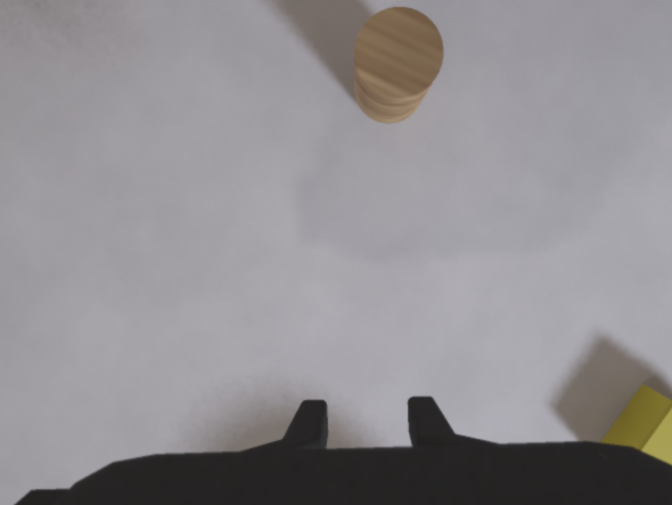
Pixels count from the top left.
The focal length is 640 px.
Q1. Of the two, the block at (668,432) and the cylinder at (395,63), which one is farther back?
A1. The block.

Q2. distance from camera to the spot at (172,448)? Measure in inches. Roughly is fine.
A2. 12 inches.

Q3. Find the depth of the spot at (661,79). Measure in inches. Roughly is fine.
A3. 11 inches.

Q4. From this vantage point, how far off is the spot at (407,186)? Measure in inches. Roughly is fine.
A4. 11 inches.

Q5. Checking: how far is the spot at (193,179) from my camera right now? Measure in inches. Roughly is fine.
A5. 12 inches.

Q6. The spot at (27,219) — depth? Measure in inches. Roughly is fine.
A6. 12 inches.

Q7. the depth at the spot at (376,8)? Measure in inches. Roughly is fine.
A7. 11 inches.

